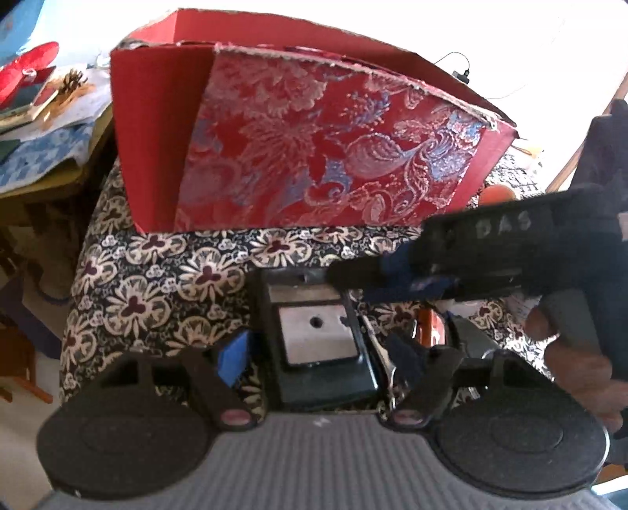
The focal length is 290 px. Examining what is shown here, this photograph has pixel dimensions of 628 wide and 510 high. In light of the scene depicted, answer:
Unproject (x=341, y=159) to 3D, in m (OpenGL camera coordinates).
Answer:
(0.011, 0.063, -0.173)

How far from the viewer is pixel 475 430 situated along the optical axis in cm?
5.0

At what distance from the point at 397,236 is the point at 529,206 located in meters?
0.170

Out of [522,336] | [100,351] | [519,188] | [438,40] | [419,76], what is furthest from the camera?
[438,40]

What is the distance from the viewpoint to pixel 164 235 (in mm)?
179

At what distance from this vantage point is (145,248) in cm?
16.9

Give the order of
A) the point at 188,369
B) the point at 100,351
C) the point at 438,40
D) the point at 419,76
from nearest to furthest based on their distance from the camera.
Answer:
the point at 188,369 → the point at 100,351 → the point at 419,76 → the point at 438,40

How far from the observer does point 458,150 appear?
19.0 centimetres

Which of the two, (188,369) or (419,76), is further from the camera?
(419,76)

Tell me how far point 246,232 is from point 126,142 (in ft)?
0.348

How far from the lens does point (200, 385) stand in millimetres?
71

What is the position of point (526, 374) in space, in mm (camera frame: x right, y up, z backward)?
(62, -35, -69)

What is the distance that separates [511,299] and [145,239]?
307 mm

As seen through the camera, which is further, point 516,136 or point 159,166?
point 516,136

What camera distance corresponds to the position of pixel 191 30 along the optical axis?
20.0cm

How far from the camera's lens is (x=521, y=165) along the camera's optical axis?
54.4 cm

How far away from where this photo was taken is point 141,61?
0.087 meters

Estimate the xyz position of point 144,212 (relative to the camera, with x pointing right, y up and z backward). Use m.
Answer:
(-0.114, 0.031, -0.159)

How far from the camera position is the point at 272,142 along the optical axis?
0.149 m

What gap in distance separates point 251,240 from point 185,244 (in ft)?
0.152

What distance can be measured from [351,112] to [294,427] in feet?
0.491

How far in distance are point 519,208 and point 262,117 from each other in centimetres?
12.3

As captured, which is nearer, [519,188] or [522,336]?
[522,336]
